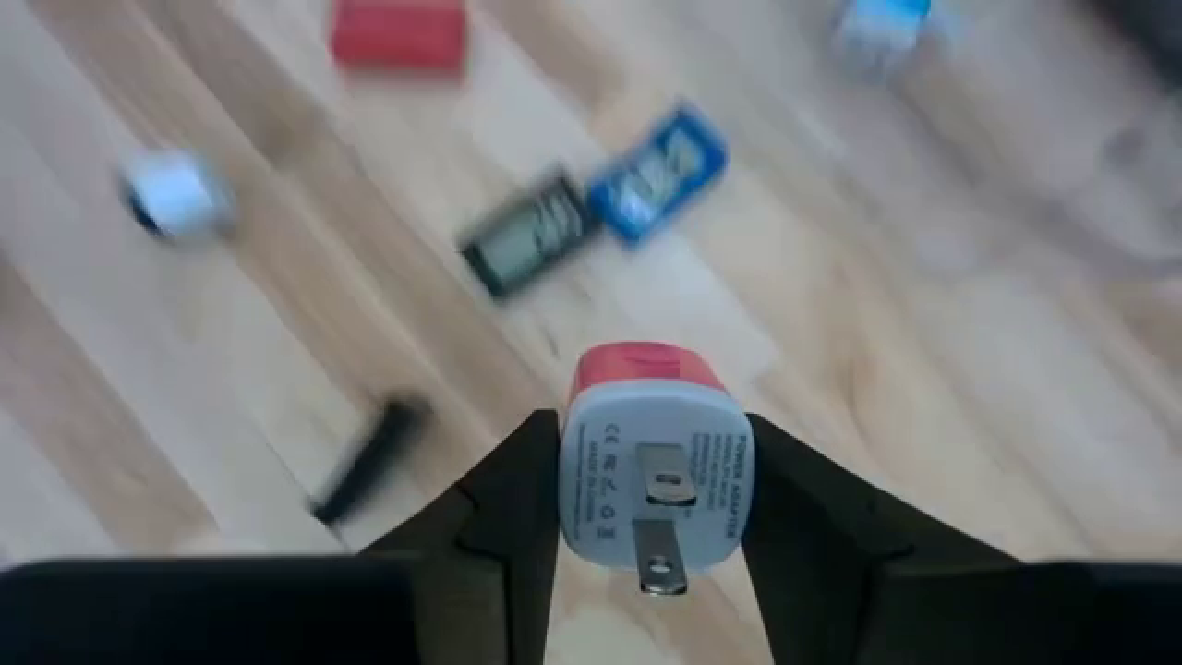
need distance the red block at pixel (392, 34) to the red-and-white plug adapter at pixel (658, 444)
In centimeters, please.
27.6 centimeters.
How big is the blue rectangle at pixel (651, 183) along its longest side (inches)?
2.8 inches.
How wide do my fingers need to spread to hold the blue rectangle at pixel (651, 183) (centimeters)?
3.6 centimeters.
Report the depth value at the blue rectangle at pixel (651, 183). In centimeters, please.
28.4 centimeters.
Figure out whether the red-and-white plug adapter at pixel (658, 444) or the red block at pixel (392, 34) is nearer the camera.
The red-and-white plug adapter.
